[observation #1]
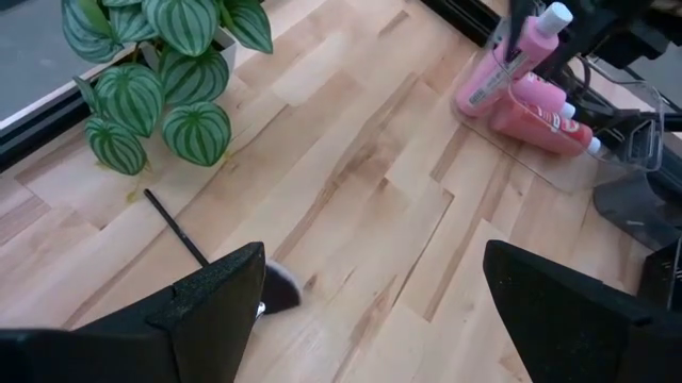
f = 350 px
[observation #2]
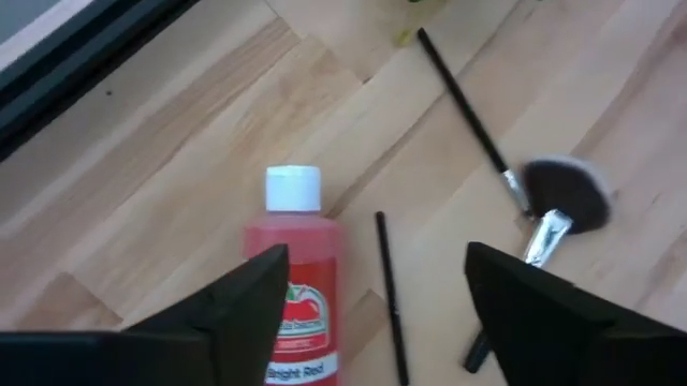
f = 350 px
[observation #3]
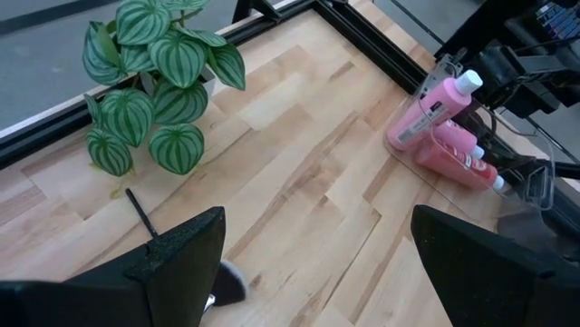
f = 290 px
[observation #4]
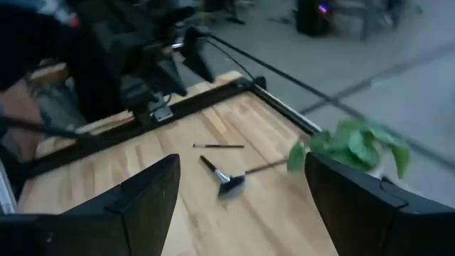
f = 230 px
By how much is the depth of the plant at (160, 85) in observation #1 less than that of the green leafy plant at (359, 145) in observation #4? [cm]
8.1 cm

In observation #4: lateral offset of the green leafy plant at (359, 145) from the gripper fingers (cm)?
20.1 cm right

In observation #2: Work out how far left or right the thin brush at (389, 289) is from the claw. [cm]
1.5 cm right

